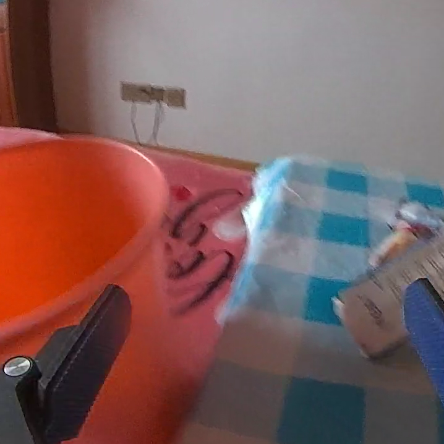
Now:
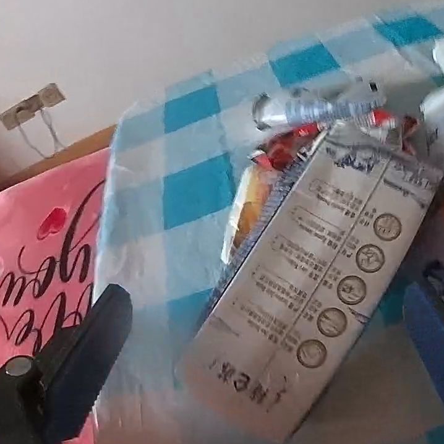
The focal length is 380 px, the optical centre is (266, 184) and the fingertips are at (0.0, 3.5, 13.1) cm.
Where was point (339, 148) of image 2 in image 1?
out of view
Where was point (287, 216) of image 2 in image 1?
[423, 253]
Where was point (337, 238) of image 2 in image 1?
[441, 271]
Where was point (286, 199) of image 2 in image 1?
[424, 246]
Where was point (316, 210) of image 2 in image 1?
[436, 256]
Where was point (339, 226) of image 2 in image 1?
out of view
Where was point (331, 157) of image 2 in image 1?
out of view
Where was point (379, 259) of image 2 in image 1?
out of view
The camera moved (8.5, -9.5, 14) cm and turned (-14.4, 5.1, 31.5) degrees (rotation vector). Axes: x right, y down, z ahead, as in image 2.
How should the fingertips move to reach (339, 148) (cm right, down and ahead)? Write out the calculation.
In image 1: out of view, so can't triangulate
Estimated depth ≈ 15.9 cm
Right of the camera = (x − centre x) × depth / focal length = (339 − 266) × 15.9 / 380 = 3.1 cm
Down from the camera = (y − centre y) × depth / focal length = (148 − 184) × 15.9 / 380 = -1.5 cm
Offset = (right, down, depth) − fingertips = (3.1, -1.5, 15.9) − (0.0, 3.5, 13.1) = (3.1, -5.0, 2.8) cm
Would the fingertips close on that exact spot? no
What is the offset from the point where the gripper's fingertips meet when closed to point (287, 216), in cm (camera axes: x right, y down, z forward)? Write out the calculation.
In image 1: (423, 253)
Lens distortion: large, but it has little effect on this depth
Corrected for the turn = (423, 253) rotated by (14.4, -5.1, -31.5) degrees = (375, 79)
Parallax in y = 79 − 216 = -137 px
Pixels from centre = 79 − 184 = -105 px
Depth = (focal length × move down − pixels from centre × move ahead) / parallax = (380 × (-9.5) − (-105) × 14) / (-137) = (-3610 − (-1470)) / (-137) = -2140 / (-137) = 15.6 cm
Right of the camera = (x − centre x) × depth / focal length = (287 − 266) × 15.6 / 380 = 0.9 cm
Down from the camera = (y − centre y) × depth / focal length = (216 − 184) × 15.6 / 380 = 1.3 cm
Offset = (right, down, depth) − fingertips = (0.9, 1.3, 15.6) − (0.0, 3.5, 13.1) = (0.9, -2.2, 2.5) cm
Would the fingertips close on that exact spot? no
